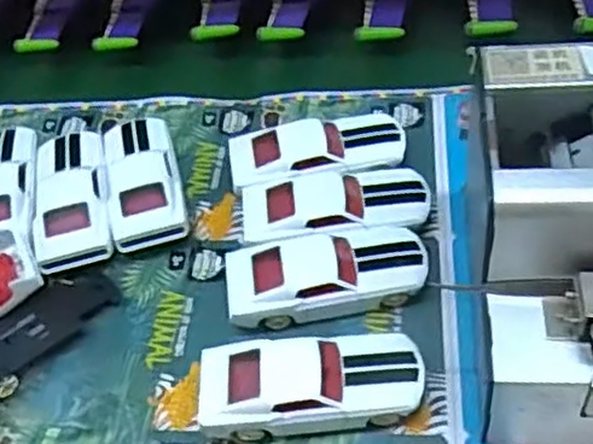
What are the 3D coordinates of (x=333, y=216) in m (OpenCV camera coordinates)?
(0.025, -0.004, 0.498)

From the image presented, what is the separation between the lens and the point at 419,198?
0.512 meters

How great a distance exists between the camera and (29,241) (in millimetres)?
522

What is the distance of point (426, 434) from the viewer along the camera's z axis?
1.387ft

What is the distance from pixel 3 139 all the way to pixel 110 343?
212mm

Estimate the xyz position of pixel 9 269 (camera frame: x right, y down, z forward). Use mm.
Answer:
(-196, 33, 513)

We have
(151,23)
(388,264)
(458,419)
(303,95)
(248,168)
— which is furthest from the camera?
(151,23)

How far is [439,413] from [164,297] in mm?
200

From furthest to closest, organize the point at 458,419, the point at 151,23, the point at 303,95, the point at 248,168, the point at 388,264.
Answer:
the point at 151,23 > the point at 303,95 > the point at 248,168 > the point at 388,264 > the point at 458,419

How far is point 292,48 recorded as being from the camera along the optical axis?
0.712m

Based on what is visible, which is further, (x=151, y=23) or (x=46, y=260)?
(x=151, y=23)

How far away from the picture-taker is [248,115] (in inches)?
24.27

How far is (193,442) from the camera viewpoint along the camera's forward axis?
0.440 m

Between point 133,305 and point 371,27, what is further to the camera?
point 371,27

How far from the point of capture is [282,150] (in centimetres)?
53.7

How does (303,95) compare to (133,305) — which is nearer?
(133,305)

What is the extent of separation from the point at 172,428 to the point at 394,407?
135 millimetres

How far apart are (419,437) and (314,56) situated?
41.3cm

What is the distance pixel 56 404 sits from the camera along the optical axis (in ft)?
1.537

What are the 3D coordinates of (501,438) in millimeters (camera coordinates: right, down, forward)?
(116, 122, 413)

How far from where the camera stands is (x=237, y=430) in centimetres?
42.0

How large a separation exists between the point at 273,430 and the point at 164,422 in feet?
0.226

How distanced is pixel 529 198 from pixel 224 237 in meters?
0.255
